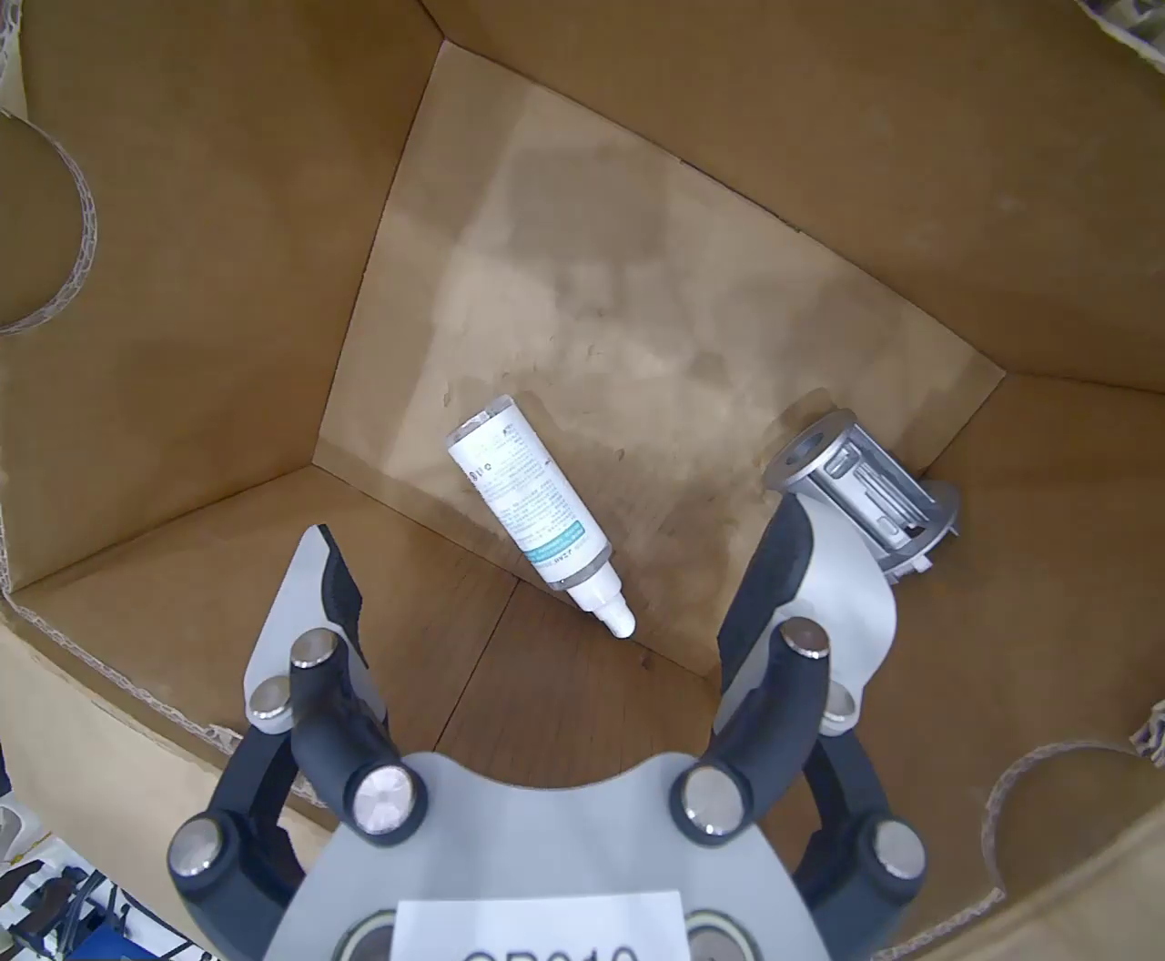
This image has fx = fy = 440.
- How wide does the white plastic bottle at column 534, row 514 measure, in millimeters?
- Approx. 38 millimeters.
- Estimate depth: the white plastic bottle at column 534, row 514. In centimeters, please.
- Approx. 20.8 centimeters.
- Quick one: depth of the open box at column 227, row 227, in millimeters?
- Approx. 140 millimeters.
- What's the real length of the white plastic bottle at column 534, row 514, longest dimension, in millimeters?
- Approx. 140 millimeters.
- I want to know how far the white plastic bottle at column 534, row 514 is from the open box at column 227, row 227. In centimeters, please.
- Approx. 15.6 centimeters.
